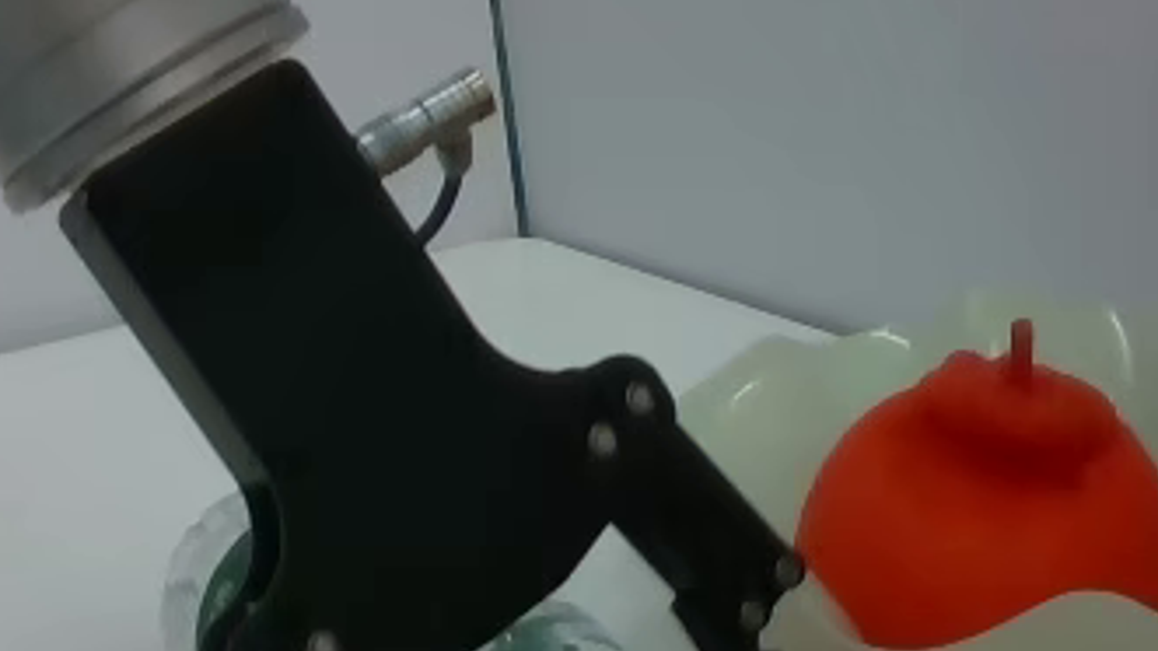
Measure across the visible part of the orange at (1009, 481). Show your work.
Real span ≈ 7.6 cm
Endpoints: (804, 505), (1155, 464)
Apparent span = sqrt((1155 - 804)^2 + (505 - 464)^2) = 353 px
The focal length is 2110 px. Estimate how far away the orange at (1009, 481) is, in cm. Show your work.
Depth = focal length * real span / apparent span = 2110 * 7.6 / 353 = 45.4 cm
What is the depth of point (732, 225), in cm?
77.5
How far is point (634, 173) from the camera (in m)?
0.823
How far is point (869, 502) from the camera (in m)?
0.455
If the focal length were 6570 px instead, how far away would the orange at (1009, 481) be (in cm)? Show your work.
Depth = focal length * real span / apparent span = 6570 * 7.6 / 353 = 141.5 cm
